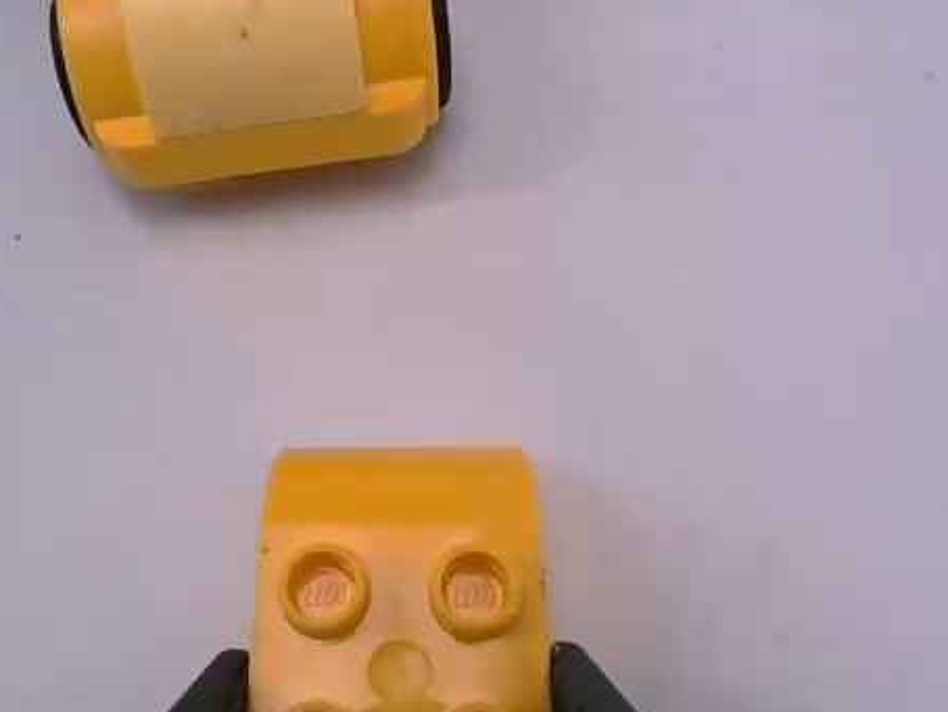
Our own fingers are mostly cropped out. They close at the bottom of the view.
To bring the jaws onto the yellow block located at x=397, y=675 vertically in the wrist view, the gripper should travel 10 millimeters up.
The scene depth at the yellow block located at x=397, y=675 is 84 millimeters.
